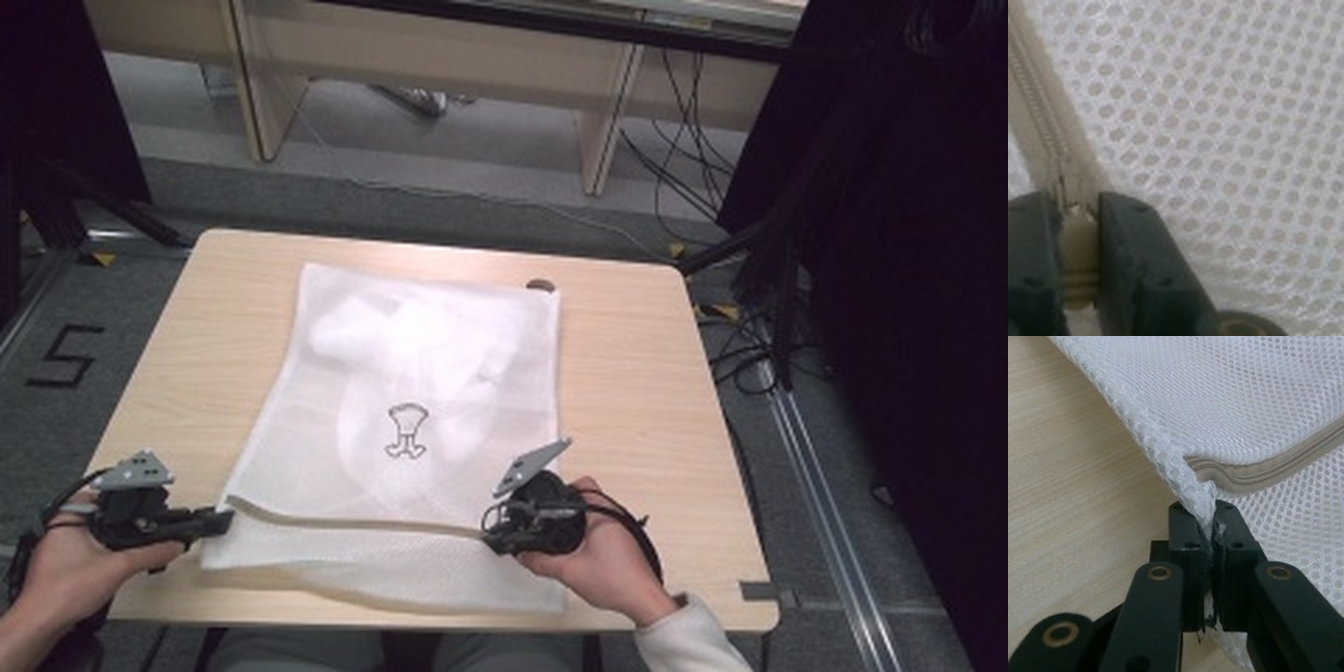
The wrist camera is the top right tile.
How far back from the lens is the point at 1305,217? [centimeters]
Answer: 12
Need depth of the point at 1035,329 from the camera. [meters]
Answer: 0.07
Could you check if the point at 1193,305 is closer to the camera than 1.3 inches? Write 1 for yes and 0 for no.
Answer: 0
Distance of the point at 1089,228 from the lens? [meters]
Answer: 0.09
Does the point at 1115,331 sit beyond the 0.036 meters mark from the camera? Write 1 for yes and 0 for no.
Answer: 1
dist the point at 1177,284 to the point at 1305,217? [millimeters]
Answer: 48
